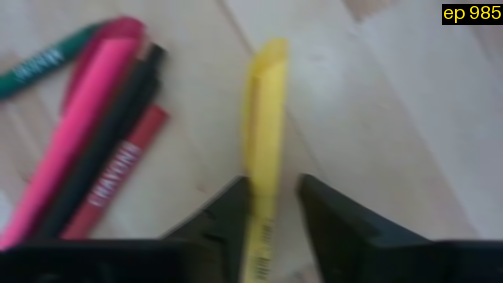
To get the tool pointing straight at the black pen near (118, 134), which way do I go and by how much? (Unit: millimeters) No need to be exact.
68 left, then 20 up

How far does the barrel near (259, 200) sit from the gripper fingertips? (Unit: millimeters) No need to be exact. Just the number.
10

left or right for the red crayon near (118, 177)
left

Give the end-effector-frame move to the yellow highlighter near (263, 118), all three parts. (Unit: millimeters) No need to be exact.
6 left, then 29 up, then 4 forward

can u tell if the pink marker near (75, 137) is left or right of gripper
left

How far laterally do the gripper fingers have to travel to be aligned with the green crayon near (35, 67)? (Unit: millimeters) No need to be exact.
106 left

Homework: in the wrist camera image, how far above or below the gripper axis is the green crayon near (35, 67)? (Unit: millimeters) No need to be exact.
48 up

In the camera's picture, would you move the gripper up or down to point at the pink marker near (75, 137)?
up

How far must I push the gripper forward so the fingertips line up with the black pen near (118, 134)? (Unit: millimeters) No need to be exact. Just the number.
9

